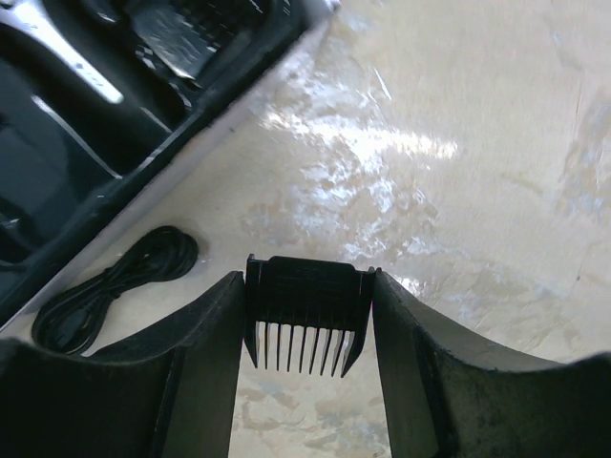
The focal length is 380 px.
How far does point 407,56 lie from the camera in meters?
0.226

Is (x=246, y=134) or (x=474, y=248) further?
(x=474, y=248)

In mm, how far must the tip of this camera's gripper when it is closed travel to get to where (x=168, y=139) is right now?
89

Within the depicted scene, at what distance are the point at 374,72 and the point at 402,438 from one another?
0.198 metres

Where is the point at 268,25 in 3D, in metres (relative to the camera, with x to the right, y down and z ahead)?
(-0.020, -0.094, 0.167)

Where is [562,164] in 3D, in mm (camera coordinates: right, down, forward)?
(168, -47, 249)

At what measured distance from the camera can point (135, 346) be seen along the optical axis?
0.075 m

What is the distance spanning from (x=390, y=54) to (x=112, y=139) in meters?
0.162

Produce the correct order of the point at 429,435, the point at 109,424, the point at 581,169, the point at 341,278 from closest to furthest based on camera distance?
the point at 109,424
the point at 429,435
the point at 341,278
the point at 581,169

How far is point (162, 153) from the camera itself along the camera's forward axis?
167mm

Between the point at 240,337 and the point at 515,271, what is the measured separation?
21.1 cm

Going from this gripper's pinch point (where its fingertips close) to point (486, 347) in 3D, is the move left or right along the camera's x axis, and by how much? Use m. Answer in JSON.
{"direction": "right", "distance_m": 0.036}

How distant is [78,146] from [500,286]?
26.5 centimetres

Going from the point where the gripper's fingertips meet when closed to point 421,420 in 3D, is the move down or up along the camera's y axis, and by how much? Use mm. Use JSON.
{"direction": "down", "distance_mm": 23}

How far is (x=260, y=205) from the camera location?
232 millimetres

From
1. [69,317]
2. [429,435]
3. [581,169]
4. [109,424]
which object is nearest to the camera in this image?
[109,424]

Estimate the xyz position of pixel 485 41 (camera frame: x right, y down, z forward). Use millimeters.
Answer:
(106, -119, 229)

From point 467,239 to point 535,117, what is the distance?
0.090 meters

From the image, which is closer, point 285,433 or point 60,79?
point 60,79

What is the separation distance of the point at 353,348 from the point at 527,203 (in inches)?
6.89

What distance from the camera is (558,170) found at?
250 millimetres

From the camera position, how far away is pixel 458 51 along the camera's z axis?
22.8 centimetres

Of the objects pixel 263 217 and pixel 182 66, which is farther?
pixel 263 217

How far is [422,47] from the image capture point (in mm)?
226

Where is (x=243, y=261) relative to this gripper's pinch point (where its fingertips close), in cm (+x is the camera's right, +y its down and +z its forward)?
(-4.2, -0.1, 8.8)

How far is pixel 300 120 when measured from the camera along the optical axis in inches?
8.87

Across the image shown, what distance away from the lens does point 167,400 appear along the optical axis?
67mm
